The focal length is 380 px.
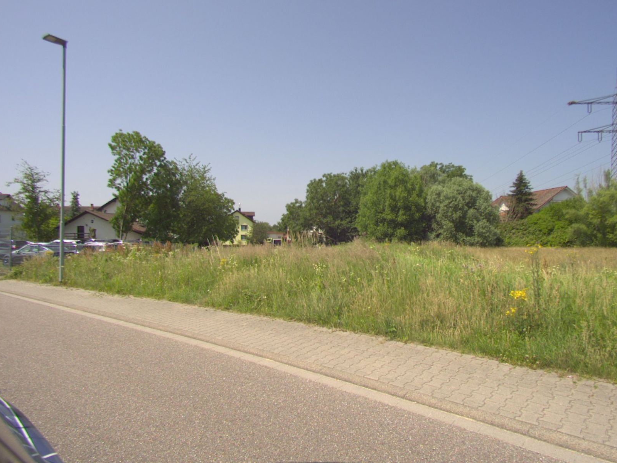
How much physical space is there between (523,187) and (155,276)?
62.5 m

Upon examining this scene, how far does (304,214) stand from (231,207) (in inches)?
763

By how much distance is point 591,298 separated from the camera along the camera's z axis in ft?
17.0

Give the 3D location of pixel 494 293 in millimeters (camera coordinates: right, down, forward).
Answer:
(2633, 853, 5361)

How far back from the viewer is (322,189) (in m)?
53.2

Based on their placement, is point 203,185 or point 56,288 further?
point 203,185

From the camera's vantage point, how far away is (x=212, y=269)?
968 cm

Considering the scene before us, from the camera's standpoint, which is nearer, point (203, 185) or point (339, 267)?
point (339, 267)

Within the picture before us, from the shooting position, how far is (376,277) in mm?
6349

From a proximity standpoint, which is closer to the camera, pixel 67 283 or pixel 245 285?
pixel 245 285

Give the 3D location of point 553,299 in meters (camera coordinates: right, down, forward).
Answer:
(3.23, 0.87, 4.96)

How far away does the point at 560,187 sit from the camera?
69.8 meters

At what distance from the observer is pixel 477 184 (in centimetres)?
4641

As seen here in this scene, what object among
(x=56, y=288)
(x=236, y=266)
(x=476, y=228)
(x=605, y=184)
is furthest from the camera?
(x=605, y=184)

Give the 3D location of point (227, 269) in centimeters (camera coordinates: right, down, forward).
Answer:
(-197, 88, 944)

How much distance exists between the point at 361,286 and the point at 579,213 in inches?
2159

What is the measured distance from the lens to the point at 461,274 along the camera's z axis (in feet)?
21.9

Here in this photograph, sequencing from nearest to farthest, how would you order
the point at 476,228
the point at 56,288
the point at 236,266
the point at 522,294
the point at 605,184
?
the point at 522,294, the point at 236,266, the point at 56,288, the point at 476,228, the point at 605,184

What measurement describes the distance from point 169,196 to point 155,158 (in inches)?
209

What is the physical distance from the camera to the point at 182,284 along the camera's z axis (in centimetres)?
918

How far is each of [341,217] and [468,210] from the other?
17029 millimetres

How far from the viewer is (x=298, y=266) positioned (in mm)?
8142

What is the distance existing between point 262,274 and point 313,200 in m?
47.3
